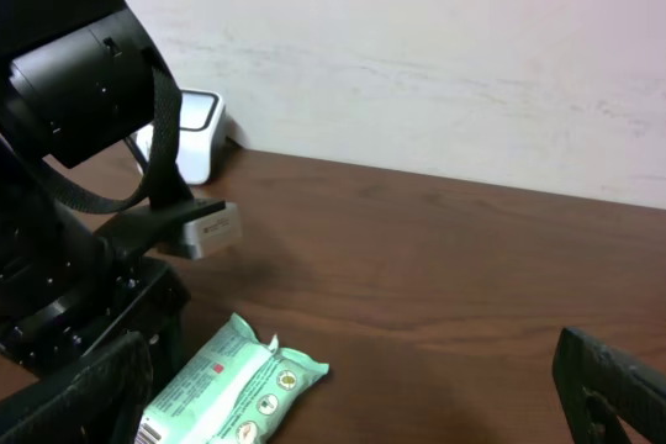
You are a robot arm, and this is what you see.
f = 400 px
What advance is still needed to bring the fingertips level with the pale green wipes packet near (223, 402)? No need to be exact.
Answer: 0.09 metres.
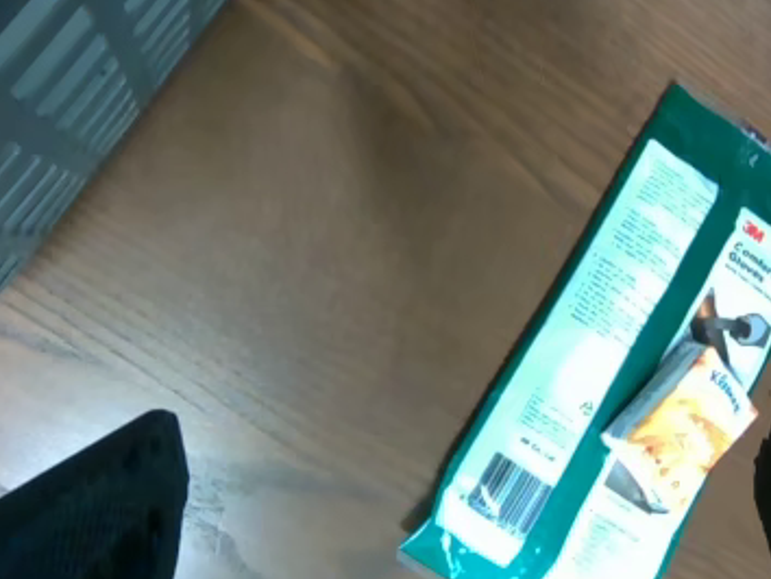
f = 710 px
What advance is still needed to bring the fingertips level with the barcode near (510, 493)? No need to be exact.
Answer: 0.19 metres.
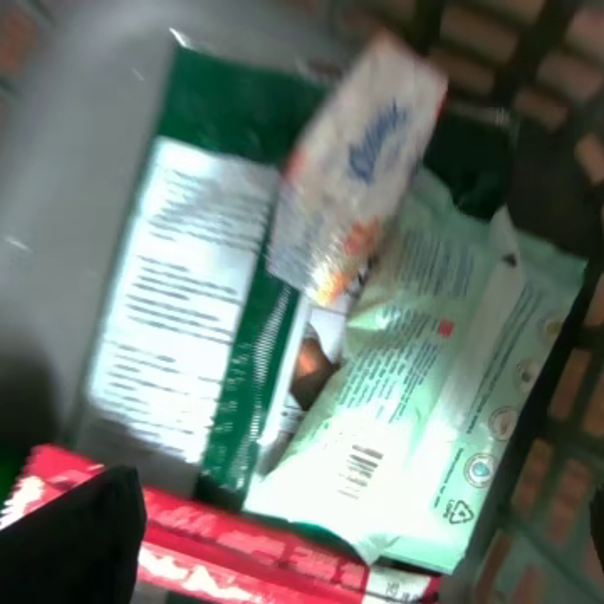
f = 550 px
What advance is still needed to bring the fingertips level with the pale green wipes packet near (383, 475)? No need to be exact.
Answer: 0.07 metres.
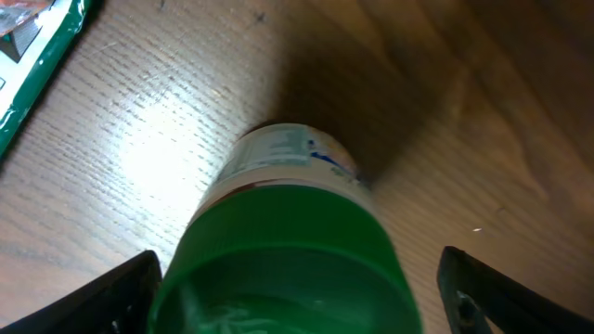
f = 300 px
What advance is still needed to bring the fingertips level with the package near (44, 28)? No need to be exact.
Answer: 0.05 metres.
